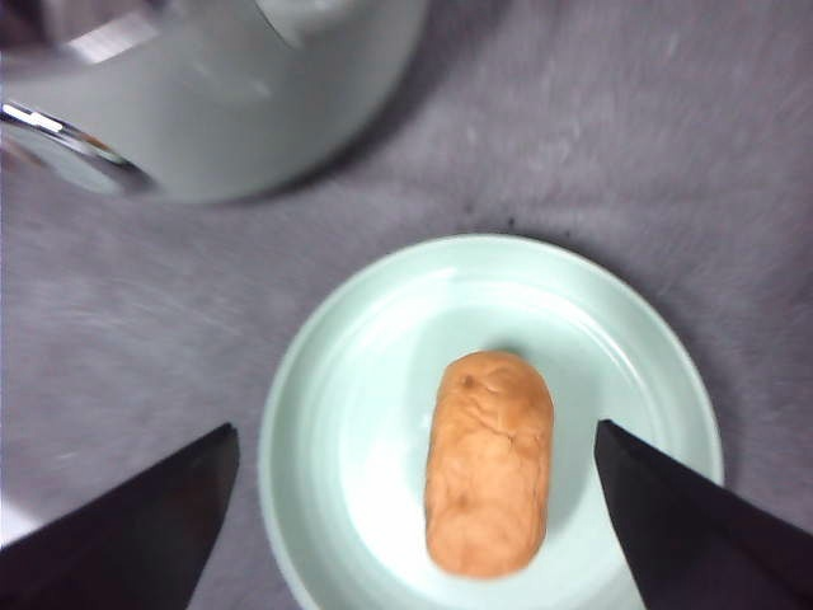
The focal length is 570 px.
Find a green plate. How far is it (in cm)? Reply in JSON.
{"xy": [351, 400], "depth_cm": 28.6}
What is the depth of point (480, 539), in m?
0.220
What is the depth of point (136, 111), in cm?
22.4
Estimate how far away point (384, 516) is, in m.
0.273
